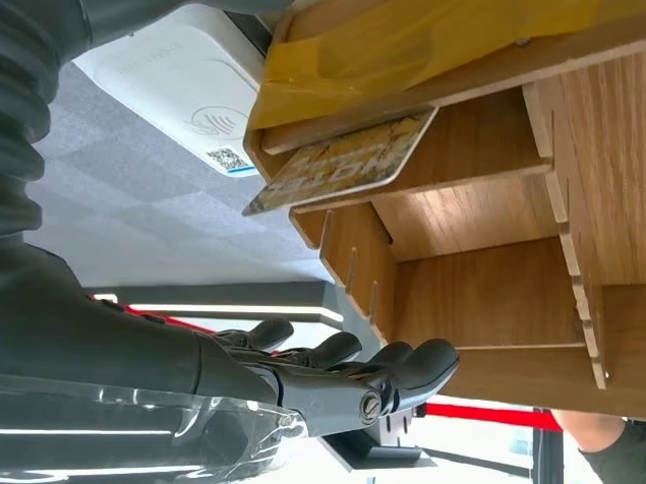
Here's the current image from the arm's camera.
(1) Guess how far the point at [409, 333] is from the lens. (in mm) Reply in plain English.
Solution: The point at [409, 333] is at a depth of 184 mm.
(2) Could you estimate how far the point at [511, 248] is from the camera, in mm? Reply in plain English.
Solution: The distance between the lens and the point at [511, 248] is 171 mm.
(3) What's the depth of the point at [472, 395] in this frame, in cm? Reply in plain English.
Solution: Seen from the camera, the point at [472, 395] lies at a depth of 17.8 cm.
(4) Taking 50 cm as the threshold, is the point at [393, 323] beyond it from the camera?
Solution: no
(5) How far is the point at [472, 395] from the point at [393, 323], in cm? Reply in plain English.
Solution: The 3D distance between the point at [472, 395] and the point at [393, 323] comes to 4.3 cm.
